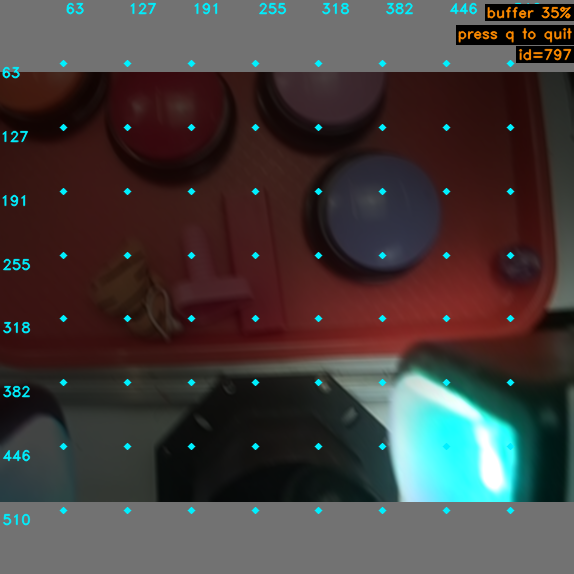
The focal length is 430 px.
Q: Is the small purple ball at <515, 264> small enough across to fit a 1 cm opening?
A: No.
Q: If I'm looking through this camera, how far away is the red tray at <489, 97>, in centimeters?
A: Its depth is about 29.3 cm.
